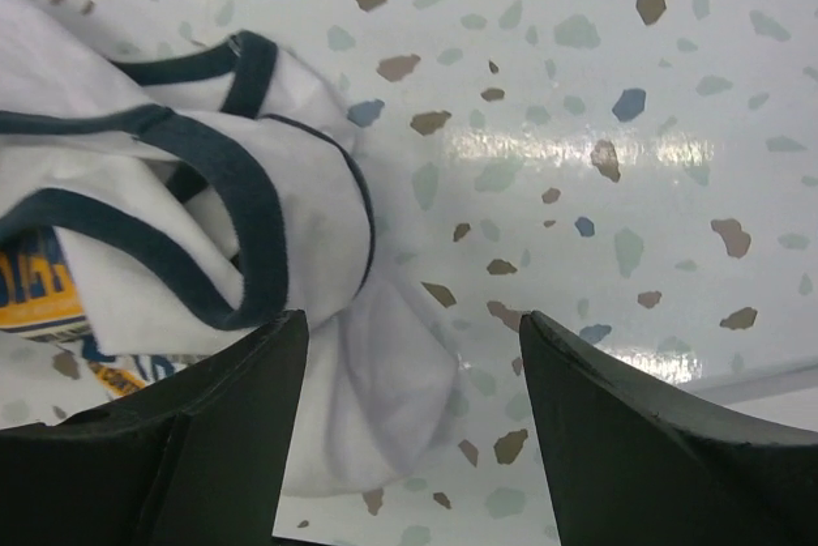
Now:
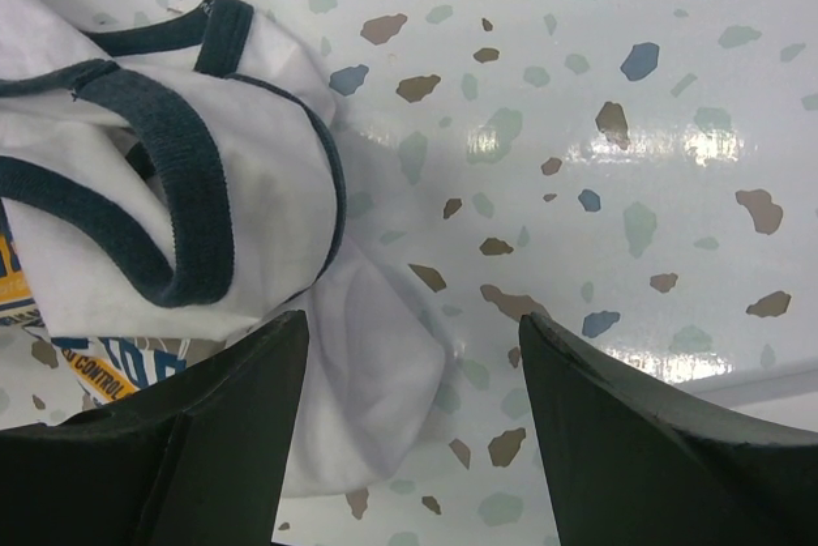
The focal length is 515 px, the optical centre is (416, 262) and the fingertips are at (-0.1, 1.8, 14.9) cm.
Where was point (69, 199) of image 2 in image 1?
[121, 228]
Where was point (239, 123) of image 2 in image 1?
[289, 167]
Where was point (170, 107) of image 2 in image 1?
[233, 155]
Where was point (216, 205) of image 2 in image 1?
[276, 242]
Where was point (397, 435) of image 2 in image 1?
[414, 438]
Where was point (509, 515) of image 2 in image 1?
[512, 507]
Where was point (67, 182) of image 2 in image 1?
[117, 212]
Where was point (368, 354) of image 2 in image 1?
[387, 365]
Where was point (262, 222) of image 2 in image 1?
[310, 255]
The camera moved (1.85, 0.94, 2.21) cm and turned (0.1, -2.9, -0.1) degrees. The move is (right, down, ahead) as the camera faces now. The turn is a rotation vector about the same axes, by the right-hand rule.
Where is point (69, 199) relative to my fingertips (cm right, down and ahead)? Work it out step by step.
Match in image 1: (121, 228)
Lens distortion: small
Without the rotation = (121, 228) rotated by (-0.1, 2.9, 0.1) degrees = (155, 229)
Shift in x = 155 − 69 = 86 px
Pixels from centre = 155 − 416 = -261 px
Depth = (focal length × move right − pixels from centre × move ahead) ÷ shift = (515 × 1.85 − (-261) × 2.21) ÷ 86 = (952.75 − (-576.81)) ÷ 86 = 1529.56 ÷ 86 = 17.8 cm
Right of the camera = (x − centre x) × depth ÷ focal length = (69 − 416) × 17.8 ÷ 515 = -12.0 cm
Down from the camera = (y − centre y) × depth ÷ focal length = (199 − 262) × 17.8 ÷ 515 = -2.2 cm
From the fingertips = (right, down, depth) − fingertips = (-12.0, -2.2, 17.8) − (-0.1, 1.8, 14.9) = (-11.9, -4.0, 2.9) cm
If I closed now, would that point be between the fingertips? no
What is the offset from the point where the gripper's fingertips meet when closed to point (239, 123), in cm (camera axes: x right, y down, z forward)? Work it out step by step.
Match in image 1: (289, 167)
Lens distortion: small
Without the rotation = (289, 167) rotated by (-0.1, 2.9, 0.1) degrees = (317, 169)
Shift in x = 317 − 239 = 78 px
Pixels from centre = 317 − 416 = -99 px
Depth = (focal length × move right − pixels from centre × move ahead) ÷ shift = (515 × 1.85 − (-99) × 2.21) ÷ 78 = (952.75 − (-218.79)) ÷ 78 = 1171.54 ÷ 78 = 15.0 cm
Right of the camera = (x − centre x) × depth ÷ focal length = (239 − 416) × 15.0 ÷ 515 = -5.2 cm
Down from the camera = (y − centre y) × depth ÷ focal length = (123 − 262) × 15.0 ÷ 515 = -4.0 cm
From the fingertips = (right, down, depth) − fingertips = (-5.2, -4.0, 15.0) − (-0.1, 1.8, 14.9) = (-5.1, -5.8, 0.1) cm
If I closed now, would that point be between the fingertips? no
